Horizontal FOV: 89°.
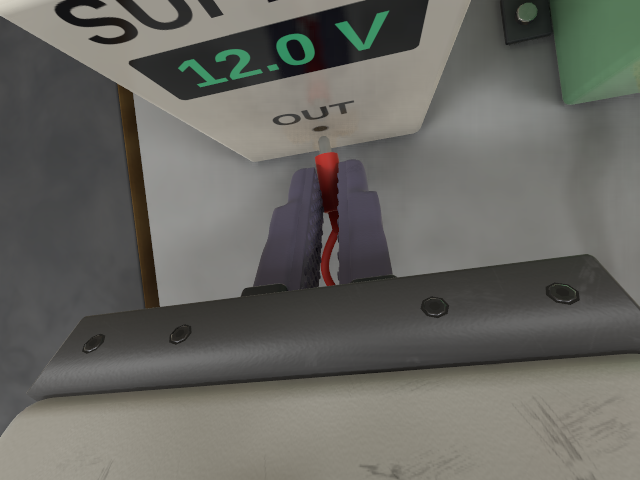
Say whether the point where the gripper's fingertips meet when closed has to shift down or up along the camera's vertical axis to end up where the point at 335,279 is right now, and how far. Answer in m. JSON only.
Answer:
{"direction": "down", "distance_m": 0.049}

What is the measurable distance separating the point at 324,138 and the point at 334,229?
42mm

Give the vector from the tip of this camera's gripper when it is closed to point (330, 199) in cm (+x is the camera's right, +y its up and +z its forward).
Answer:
(0.0, -0.8, -0.4)

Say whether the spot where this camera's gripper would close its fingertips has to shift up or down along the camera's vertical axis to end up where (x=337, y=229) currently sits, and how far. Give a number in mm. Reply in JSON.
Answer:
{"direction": "down", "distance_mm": 21}

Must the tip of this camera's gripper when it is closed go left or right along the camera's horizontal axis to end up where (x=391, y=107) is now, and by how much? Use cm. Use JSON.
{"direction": "right", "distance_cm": 2.5}

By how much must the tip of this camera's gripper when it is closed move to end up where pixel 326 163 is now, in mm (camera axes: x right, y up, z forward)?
(-2, 8, -4)

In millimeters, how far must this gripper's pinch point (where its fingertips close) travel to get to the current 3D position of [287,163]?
55

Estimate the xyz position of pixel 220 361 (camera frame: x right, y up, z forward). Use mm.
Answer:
(-18, -22, 60)

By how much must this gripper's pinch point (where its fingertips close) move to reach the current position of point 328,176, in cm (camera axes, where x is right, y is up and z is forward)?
(-0.1, 0.2, -0.4)

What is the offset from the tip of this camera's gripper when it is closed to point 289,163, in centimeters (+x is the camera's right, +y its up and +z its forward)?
(-2.3, 2.0, 4.5)

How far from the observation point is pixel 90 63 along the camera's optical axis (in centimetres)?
8.3

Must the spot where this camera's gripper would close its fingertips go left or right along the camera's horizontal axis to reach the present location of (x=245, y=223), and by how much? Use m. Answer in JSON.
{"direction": "left", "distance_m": 0.051}

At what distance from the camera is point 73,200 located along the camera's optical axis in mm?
222

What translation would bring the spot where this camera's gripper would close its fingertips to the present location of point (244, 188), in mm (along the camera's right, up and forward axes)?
(-51, 6, 50)

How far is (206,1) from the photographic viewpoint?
6.8cm

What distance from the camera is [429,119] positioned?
18.1cm

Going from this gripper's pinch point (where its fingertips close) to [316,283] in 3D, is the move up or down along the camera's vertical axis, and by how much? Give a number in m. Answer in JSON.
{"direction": "down", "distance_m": 0.040}

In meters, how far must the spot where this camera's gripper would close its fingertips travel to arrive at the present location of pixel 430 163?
0.066
